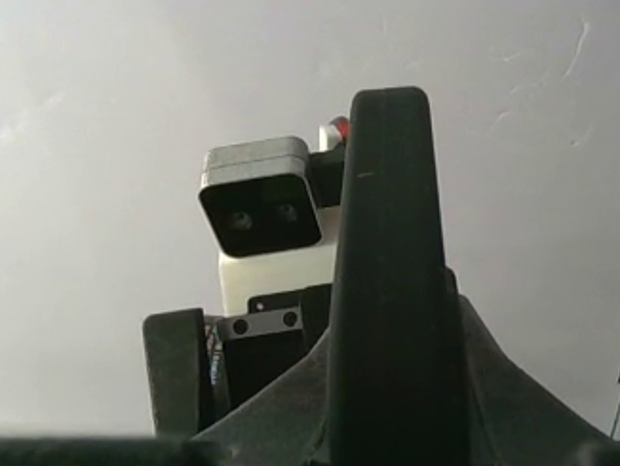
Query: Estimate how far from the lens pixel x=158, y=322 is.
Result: 285mm
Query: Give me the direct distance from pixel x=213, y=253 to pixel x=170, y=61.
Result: 208mm
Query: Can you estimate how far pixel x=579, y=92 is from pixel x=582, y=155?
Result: 66mm
